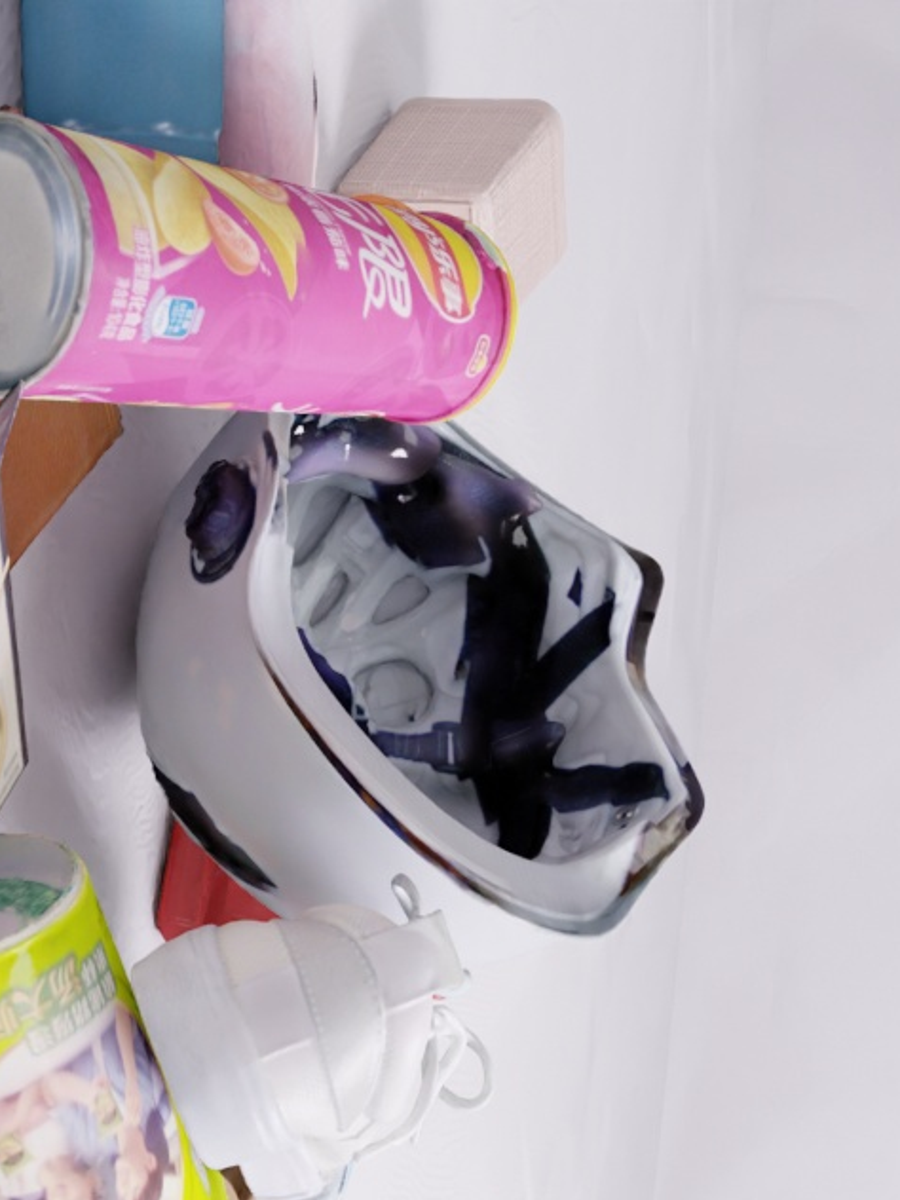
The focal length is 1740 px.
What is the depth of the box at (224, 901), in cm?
78.3
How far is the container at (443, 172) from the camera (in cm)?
86.9
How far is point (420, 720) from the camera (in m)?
0.588
